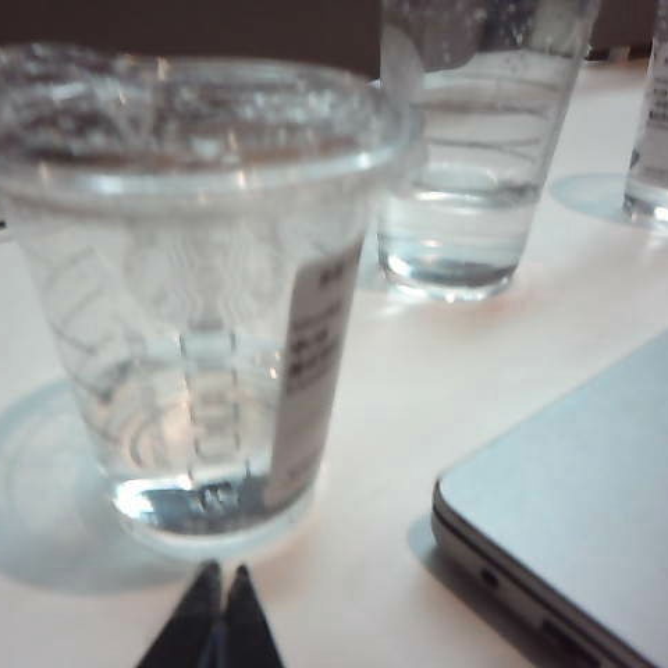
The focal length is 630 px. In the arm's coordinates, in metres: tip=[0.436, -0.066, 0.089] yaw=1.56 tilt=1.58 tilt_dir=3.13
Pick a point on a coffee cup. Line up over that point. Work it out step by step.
Coffee cup: at (177, 294)
Where the gripper would land: below the picture
Offset right in the picture ≈ -0.010 m
Offset up in the picture ≈ 0.044 m
Picture right, in the arm's axes = (cos(yaw), sin(yaw)) = (cos(1.56), sin(1.56)) = (0.011, 1.000)
Picture up, in the arm's axes = (-sin(yaw), cos(yaw)) = (-1.000, 0.011)
Move = offset right × picture right + offset up × picture up = -0.010 × (0.011, 1.000) + 0.044 × (-1.000, 0.011) = (-0.044, -0.010) m
New position = tip + move = (0.436, -0.066) + (-0.044, -0.010) = (0.392, -0.076) m
Length of the move = √((-0.044)² + (-0.010)²) = 0.045 m
Lined up to begin with (within 0.02 m)? 0.045 ≥ 0.02, so no
